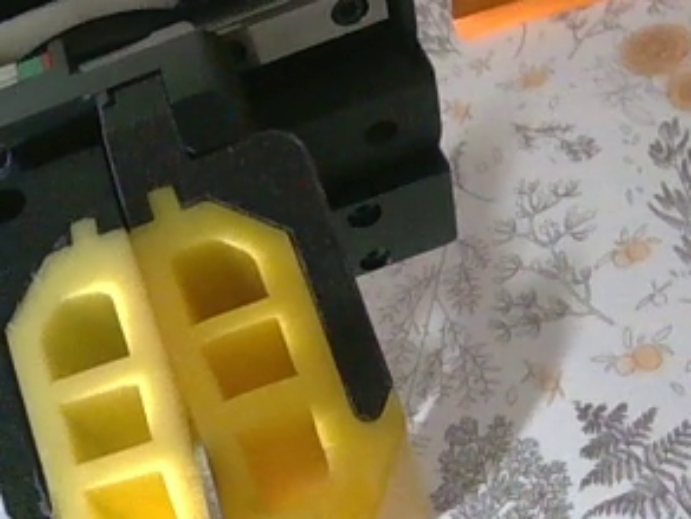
Work out how far pixel x=27, y=88 is from the camera's viewpoint. [cm] -> about 12.9 centimetres
Tell me the distance from the viewpoint to pixel x=545, y=302. [cm] -> about 45.9 centimetres
From this vantage point, how far off is pixel x=287, y=181, in cm? -> about 11.9 centimetres
Which object lies further away from the lens, pixel x=79, y=437 or pixel x=360, y=226? -> pixel x=360, y=226
distance from camera to pixel x=382, y=366, in cm? -> about 11.4 centimetres
